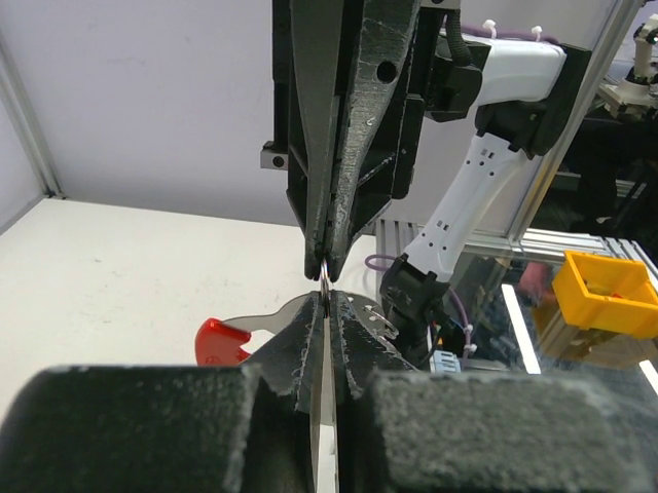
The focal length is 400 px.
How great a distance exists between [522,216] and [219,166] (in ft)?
2.05

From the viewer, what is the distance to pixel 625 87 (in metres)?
1.66

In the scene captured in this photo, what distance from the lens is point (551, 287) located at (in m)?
0.76

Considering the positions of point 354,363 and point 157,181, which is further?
point 157,181

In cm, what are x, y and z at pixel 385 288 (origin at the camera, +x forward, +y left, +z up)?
(56.6, -7.8, -5.3)

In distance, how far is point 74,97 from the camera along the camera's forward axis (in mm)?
751

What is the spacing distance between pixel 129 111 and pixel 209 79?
0.596 ft

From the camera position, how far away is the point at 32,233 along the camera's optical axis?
0.75 m

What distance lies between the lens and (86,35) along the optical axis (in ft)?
2.22

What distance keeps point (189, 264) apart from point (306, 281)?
0.702 ft

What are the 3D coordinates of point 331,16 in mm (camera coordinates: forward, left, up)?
(152, -1, 89)

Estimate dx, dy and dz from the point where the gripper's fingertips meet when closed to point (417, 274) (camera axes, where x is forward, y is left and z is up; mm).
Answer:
(390, -118, -14)

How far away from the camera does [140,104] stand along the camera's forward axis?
29.25 inches

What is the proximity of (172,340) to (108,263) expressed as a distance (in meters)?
0.22

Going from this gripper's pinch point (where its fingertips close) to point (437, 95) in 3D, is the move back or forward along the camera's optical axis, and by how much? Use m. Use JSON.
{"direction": "forward", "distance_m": 0.125}

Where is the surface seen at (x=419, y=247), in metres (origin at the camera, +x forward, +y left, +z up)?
(0.538, -0.121, 0.005)

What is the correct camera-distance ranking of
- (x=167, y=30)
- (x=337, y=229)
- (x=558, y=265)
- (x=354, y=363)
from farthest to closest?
(x=558, y=265)
(x=167, y=30)
(x=337, y=229)
(x=354, y=363)

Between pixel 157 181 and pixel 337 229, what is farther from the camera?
pixel 157 181

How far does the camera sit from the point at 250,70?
68.1cm

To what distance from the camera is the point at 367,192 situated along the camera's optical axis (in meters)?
0.19

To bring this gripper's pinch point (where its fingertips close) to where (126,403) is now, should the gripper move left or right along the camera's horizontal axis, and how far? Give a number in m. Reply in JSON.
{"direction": "left", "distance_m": 0.017}

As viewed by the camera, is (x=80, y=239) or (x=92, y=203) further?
(x=92, y=203)

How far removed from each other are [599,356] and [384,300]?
0.36 meters

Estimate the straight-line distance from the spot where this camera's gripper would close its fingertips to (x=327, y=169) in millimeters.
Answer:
47

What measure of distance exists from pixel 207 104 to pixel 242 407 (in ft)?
2.56

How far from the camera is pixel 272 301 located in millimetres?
673

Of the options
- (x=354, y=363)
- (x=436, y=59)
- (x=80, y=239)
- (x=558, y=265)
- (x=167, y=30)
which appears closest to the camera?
(x=354, y=363)
